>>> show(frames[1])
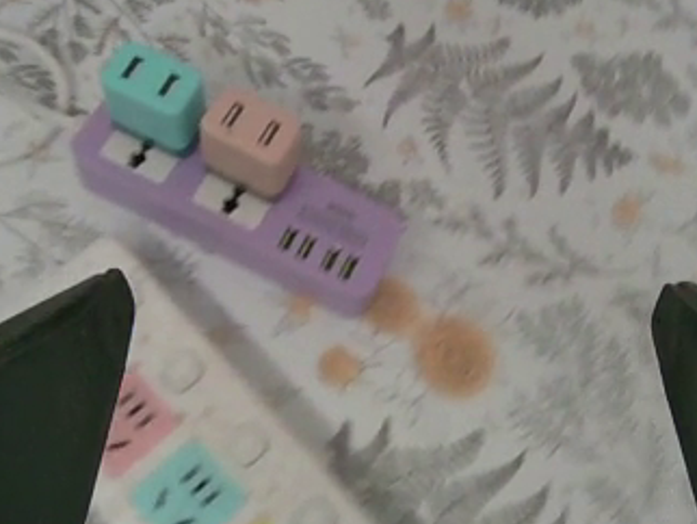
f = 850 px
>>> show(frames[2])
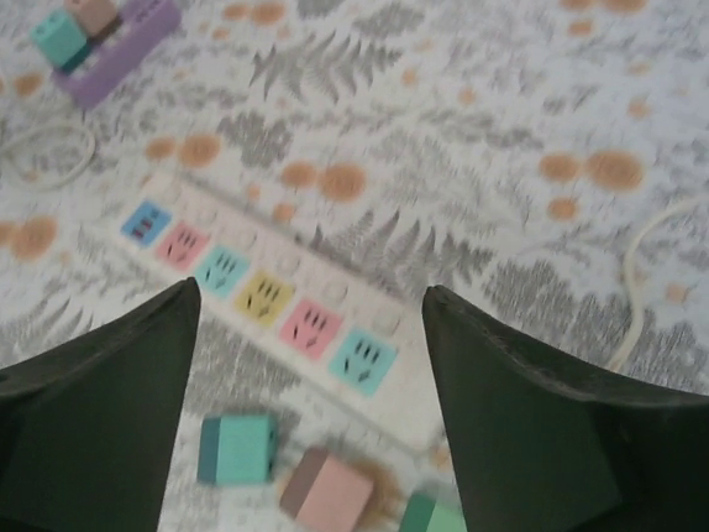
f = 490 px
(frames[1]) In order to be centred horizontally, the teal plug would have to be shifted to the right.
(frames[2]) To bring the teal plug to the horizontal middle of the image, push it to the right.
